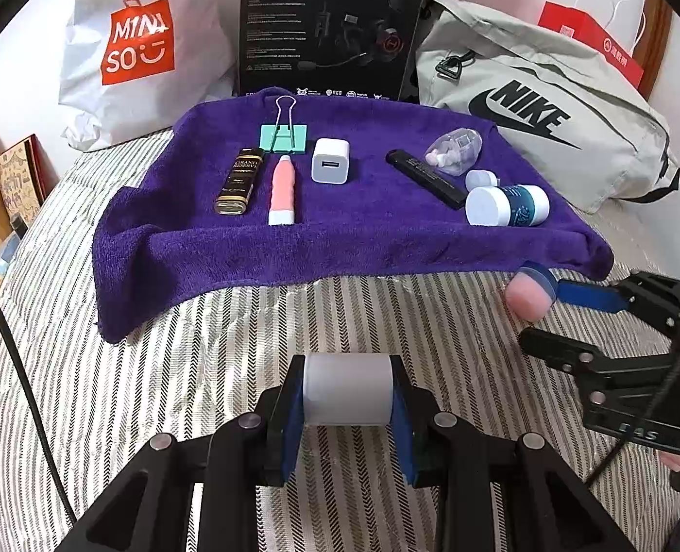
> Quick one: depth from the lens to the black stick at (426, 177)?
roughly 22.8 centimeters
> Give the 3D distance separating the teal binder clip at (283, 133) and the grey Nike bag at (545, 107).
roughly 29.2 centimeters
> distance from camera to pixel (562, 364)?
roughly 12.2 centimeters
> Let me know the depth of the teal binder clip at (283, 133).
roughly 24.0 centimeters
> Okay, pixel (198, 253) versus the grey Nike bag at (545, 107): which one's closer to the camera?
pixel (198, 253)
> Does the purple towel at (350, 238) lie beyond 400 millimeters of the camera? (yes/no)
no
